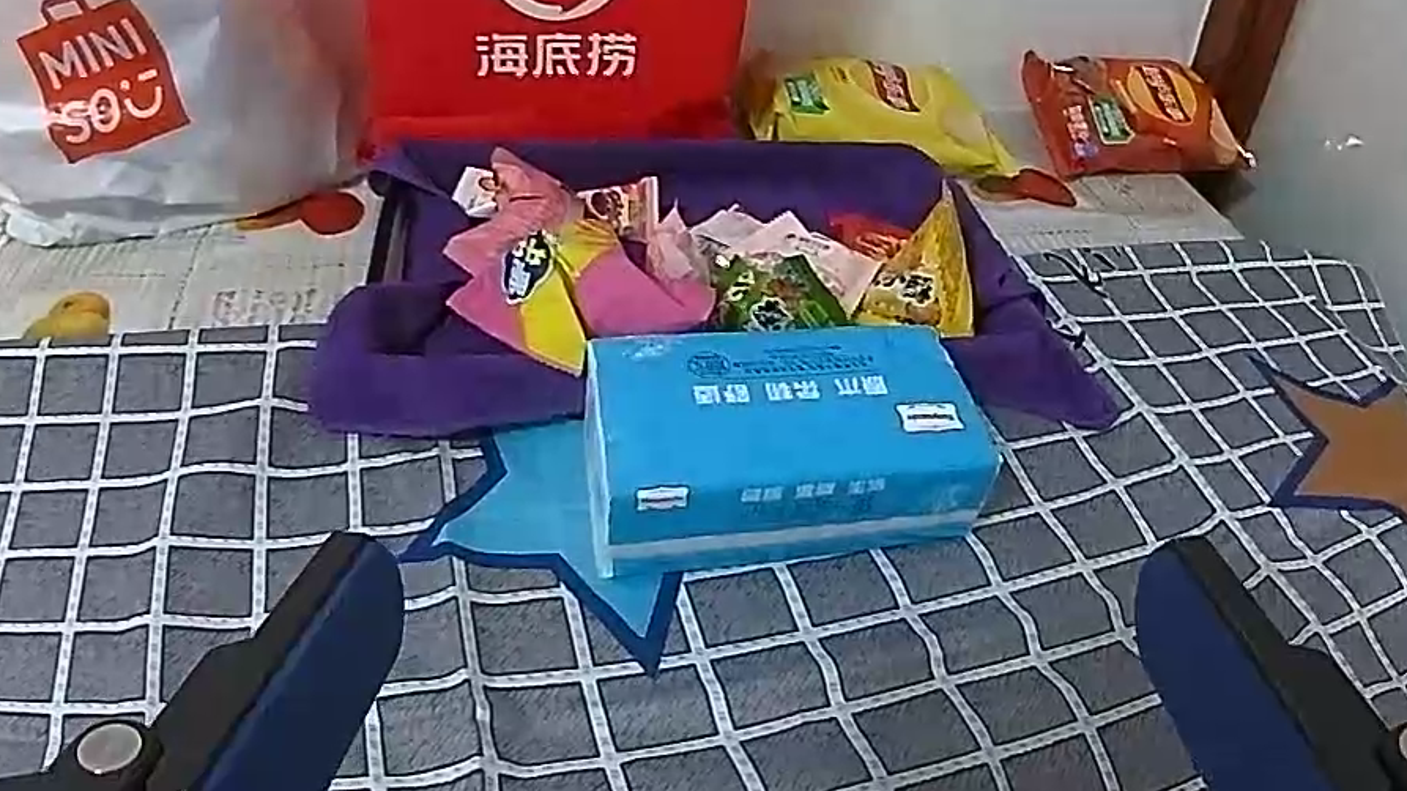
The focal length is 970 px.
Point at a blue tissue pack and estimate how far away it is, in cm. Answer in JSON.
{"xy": [728, 451], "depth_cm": 35.4}
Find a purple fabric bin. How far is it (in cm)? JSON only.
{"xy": [396, 366], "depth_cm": 39.4}
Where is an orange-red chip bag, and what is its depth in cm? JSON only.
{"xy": [1105, 111], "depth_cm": 72.0}
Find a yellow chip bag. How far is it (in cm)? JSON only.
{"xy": [834, 96], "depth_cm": 65.4}
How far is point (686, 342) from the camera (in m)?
0.397
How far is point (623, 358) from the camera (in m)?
0.385
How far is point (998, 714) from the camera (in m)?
0.326
